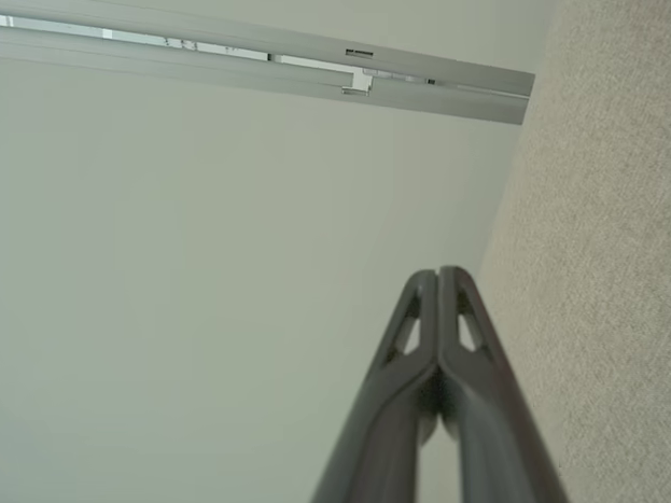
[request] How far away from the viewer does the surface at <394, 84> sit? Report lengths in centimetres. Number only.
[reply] 69.7
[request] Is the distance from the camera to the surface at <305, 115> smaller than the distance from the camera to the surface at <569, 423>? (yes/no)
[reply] no
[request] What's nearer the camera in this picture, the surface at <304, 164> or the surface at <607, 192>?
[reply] surface at <607, 192>
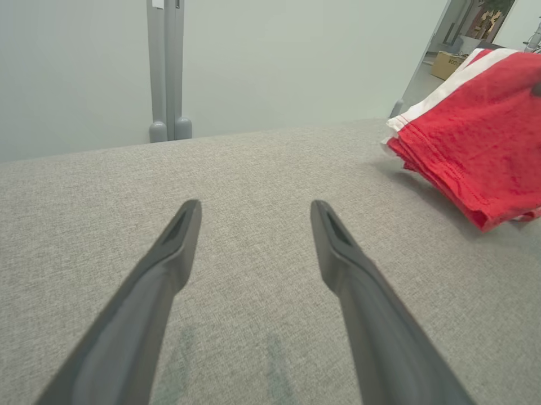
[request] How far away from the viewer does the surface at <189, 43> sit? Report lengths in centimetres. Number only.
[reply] 54.3
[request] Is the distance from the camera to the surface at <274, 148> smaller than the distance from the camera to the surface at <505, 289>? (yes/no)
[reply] no
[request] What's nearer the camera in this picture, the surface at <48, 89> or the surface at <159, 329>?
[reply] surface at <159, 329>
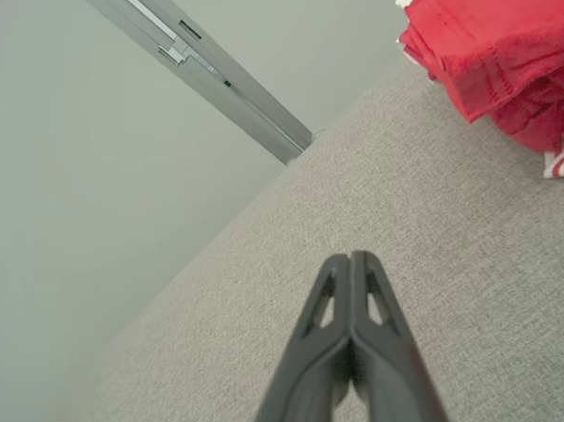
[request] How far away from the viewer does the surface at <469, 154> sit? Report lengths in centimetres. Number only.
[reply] 24.1
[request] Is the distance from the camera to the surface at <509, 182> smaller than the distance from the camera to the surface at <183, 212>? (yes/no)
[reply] yes
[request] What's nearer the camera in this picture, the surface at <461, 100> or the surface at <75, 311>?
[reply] surface at <461, 100>
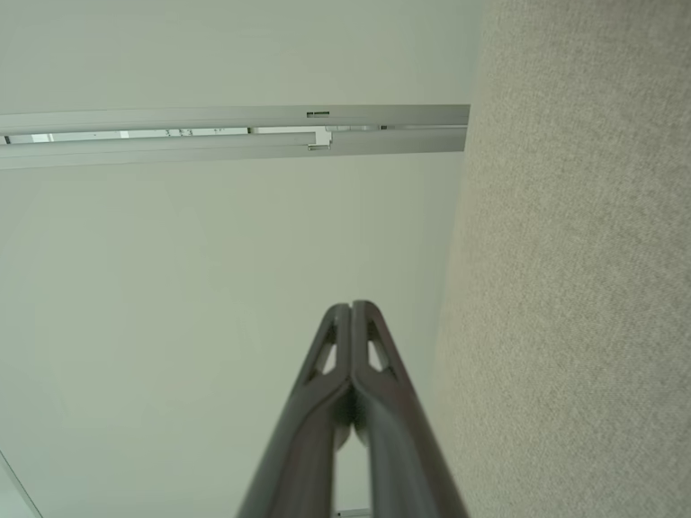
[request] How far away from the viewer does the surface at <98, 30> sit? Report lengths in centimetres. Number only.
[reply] 61.9
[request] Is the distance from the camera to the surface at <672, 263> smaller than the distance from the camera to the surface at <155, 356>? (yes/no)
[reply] yes
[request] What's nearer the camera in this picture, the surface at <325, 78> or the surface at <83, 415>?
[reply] surface at <325, 78>
